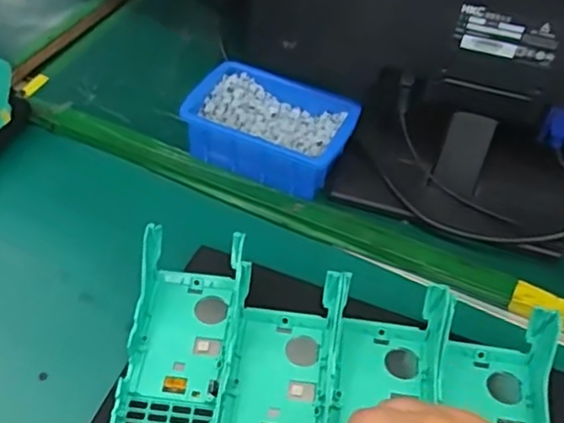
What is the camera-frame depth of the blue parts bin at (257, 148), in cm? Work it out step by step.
Edges: (187, 96), (340, 153)
Real size across the line of sight ≈ 15.7 cm
Size in the image = √((340 - 187)² + (153 - 96)²) = 163 px
Focal length ≈ 610 px
Distance from the camera = focal length · real size / size in the image = 610 · 15.7 / 163 = 58.8 cm
